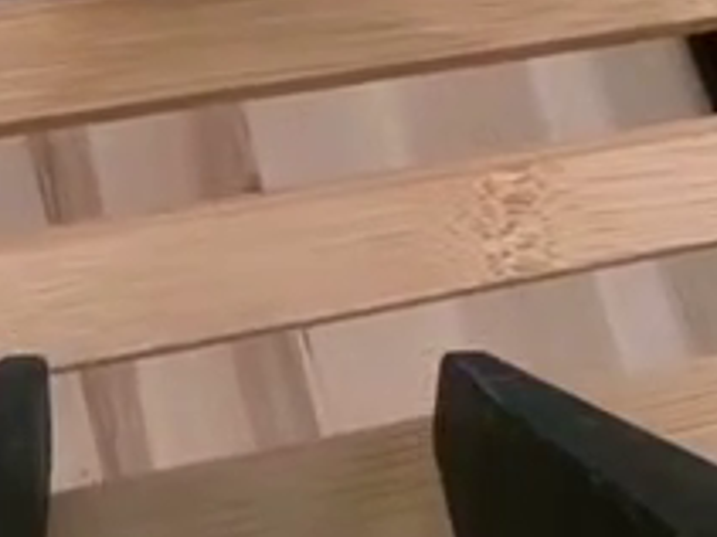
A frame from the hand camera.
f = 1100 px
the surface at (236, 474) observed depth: 4.0 in
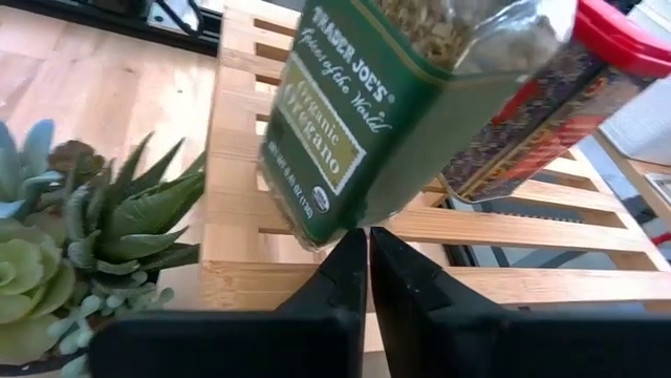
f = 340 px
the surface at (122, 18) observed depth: 14.4 in
